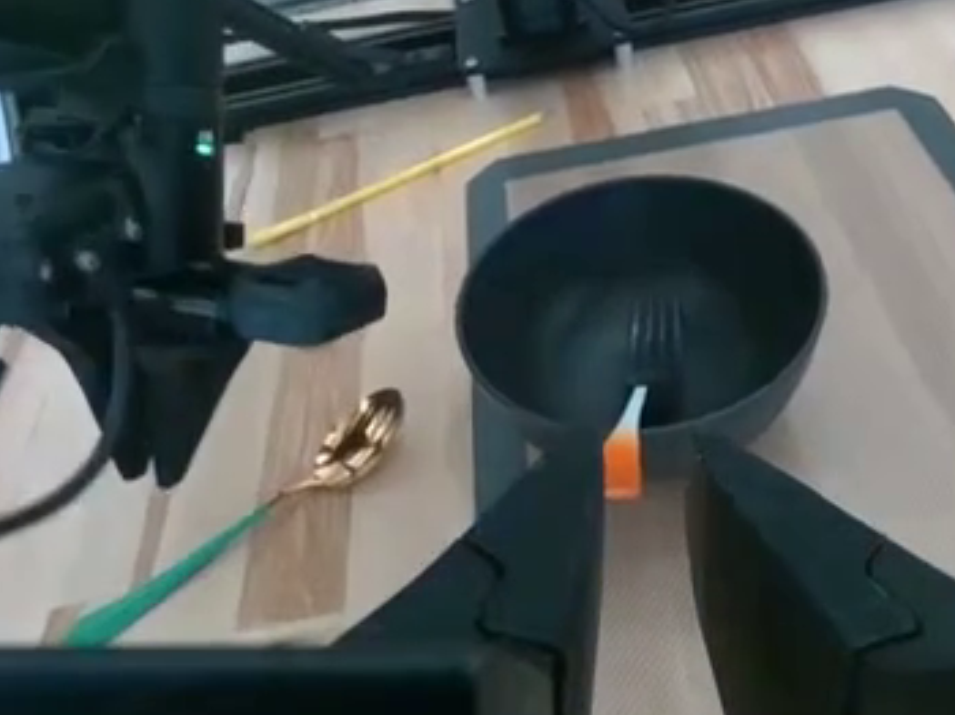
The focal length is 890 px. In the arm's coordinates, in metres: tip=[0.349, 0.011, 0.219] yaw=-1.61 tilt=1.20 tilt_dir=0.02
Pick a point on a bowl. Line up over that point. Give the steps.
Bowl: pixel (678, 241)
Where the gripper would land: below the image
Error right in the image ~ 0.015 m
Error up in the image ~ 0.262 m
Image right, in the arm's axes = (cos(yaw), sin(yaw)) = (cos(-1.61), sin(-1.61)) = (-0.039, -0.999)
Image up, in the arm's axes = (-sin(yaw), cos(yaw)) = (0.999, -0.039)
Move = error right * image right + error up * image up = 0.015 * (-0.039, -0.999) + 0.262 * (0.999, -0.039) = (0.261, -0.025) m
New position = tip + move = (0.349, 0.011) + (0.261, -0.025) = (0.610, -0.014) m
Distance to move = sqrt(0.261**2 + (-0.025)**2) = 0.262 m
Already lined up (within 0.02 m)? 0.262 >= 0.02, so no
